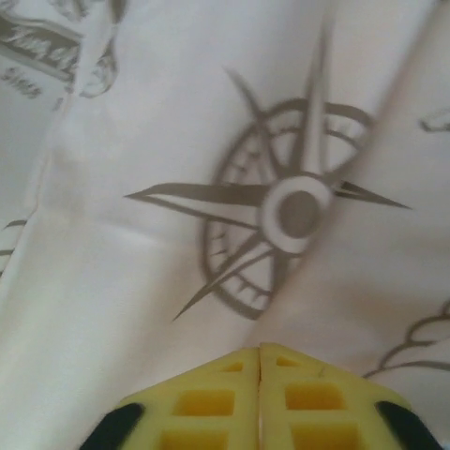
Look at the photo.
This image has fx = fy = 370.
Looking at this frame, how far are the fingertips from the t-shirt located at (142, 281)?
Estimated at 56 mm.

